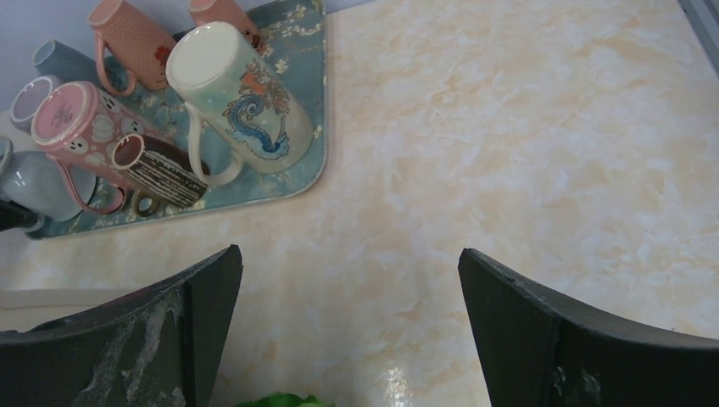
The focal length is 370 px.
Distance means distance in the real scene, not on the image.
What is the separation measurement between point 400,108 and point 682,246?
277mm

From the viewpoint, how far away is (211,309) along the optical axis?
4.62 inches

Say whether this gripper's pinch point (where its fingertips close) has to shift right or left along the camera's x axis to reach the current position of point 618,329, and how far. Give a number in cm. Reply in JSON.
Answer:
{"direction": "right", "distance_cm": 5.5}

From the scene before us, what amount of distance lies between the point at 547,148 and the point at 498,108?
0.211ft

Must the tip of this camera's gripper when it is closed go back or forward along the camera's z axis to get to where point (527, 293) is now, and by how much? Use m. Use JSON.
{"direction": "back", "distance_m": 0.054}

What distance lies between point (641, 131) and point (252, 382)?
42.1 centimetres

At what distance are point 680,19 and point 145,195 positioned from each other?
1.951 ft

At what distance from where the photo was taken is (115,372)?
71 millimetres

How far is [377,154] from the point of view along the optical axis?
0.392 m

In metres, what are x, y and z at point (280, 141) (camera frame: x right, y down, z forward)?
(-0.082, -0.067, 0.377)

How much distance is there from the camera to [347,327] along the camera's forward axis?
33.4 cm

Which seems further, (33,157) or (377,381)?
(33,157)

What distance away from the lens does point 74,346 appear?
6.1cm

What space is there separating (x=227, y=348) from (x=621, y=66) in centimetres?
47.1

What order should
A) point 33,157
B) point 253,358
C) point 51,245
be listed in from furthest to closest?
point 51,245 > point 33,157 > point 253,358

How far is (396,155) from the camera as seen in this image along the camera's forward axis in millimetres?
384

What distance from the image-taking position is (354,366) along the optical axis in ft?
1.048

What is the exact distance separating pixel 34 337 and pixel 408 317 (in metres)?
0.288

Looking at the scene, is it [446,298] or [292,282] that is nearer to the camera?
[446,298]

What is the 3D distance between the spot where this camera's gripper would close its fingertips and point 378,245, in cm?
20.7

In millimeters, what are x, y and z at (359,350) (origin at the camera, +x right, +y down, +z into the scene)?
(-1, 128, 324)

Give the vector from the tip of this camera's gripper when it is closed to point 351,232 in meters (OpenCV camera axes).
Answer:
(-0.004, 0.006, 0.219)

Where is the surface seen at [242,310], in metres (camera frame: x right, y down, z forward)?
(-0.119, 0.106, 0.371)

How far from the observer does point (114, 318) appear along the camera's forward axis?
0.253 feet

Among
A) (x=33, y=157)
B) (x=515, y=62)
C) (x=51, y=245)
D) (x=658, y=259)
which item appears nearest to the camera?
(x=658, y=259)

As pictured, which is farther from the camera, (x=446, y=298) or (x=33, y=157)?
(x=33, y=157)

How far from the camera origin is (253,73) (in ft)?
1.046
